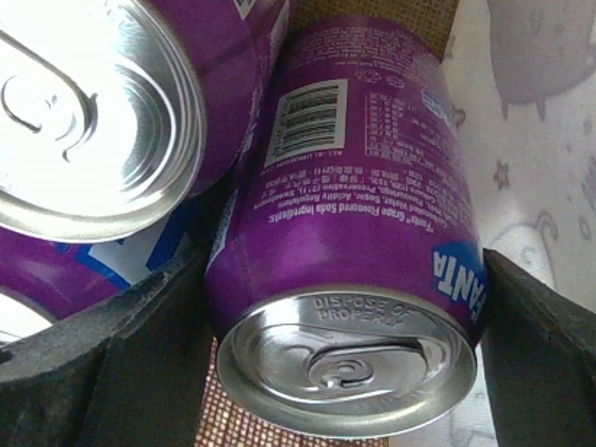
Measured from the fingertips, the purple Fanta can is two inches away.
